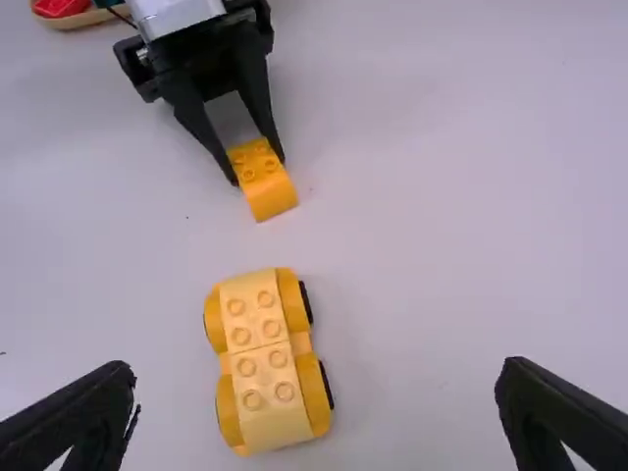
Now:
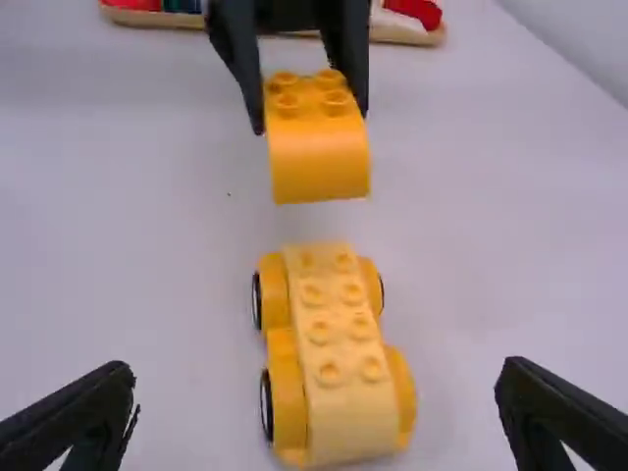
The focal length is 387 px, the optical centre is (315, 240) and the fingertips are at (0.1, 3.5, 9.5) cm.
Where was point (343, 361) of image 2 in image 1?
[263, 389]
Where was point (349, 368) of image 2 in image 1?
[267, 393]
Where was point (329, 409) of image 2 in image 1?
[252, 424]
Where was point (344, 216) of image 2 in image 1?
[282, 227]
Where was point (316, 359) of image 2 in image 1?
[242, 389]
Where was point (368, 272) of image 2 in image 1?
[290, 299]
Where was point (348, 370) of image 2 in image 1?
[266, 395]
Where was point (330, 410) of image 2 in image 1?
[253, 425]
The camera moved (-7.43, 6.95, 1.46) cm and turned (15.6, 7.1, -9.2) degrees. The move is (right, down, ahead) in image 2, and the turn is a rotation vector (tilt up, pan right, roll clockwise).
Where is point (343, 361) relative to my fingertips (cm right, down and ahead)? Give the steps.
Same point in image 1: (263, 389)
Lens distortion: small
Corrected for the turn = (263, 389) rotated by (-15.6, -7.1, 9.2) degrees = (163, 518)
Disparity in x = 163 − 343 = -180 px
Pixels from centre = 163 − 315 = -152 px
Depth = (focal length × move right − pixels from centre × move ahead) / disparity = (387 × (-7.43) − (-152) × 1.46) / (-180) = (-2875.41 − (-221.92)) / (-180) = -2653.49 / (-180) = 14.7 cm
Right of the camera = (x − centre x) × depth / focal length = (343 − 315) × 14.7 / 387 = 1.1 cm
Down from the camera = (y − centre y) × depth / focal length = (361 − 240) × 14.7 / 387 = 4.6 cm
From the fingertips = (right, down, depth) − fingertips = (1.1, 4.6, 14.7) − (0.1, 3.5, 9.5) = (1.0, 1.1, 5.2) cm
Is that point where the fingertips would close? no
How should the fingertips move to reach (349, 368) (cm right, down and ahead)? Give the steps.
Same point in image 1: (267, 393)
Lens distortion: small
Corrected for the turn = (267, 393) rotated by (-15.6, -7.1, 9.2) degrees = (166, 524)
Disparity in x = 166 − 349 = -183 px
Pixels from centre = 166 − 315 = -149 px
Depth = (focal length × move right − pixels from centre × move ahead) / disparity = (387 × (-7.43) − (-149) × 1.46) / (-183) = (-2875.41 − (-217.54)) / (-183) = -2657.87 / (-183) = 14.5 cm
Right of the camera = (x − centre x) × depth / focal length = (349 − 315) × 14.5 / 387 = 1.3 cm
Down from the camera = (y − centre y) × depth / focal length = (368 − 240) × 14.5 / 387 = 4.8 cm
From the fingertips = (right, down, depth) − fingertips = (1.3, 4.8, 14.5) − (0.1, 3.5, 9.5) = (1.2, 1.3, 5.0) cm
Is that point where the fingertips would close? no
